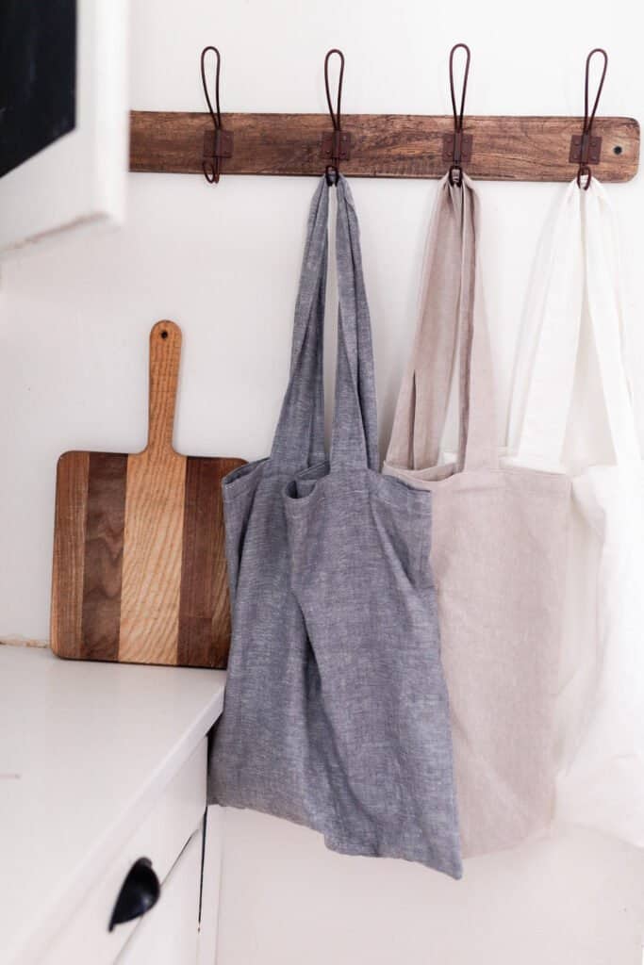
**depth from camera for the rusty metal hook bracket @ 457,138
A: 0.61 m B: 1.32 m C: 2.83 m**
B

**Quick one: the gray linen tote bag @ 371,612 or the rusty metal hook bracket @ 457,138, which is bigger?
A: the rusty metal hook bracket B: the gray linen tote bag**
B

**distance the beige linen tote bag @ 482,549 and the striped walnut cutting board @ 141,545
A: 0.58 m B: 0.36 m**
B

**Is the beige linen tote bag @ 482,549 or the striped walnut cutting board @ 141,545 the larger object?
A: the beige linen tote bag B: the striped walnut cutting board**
A

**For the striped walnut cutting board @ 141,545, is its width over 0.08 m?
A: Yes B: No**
A

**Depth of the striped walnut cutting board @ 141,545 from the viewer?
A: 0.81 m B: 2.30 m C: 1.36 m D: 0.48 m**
C

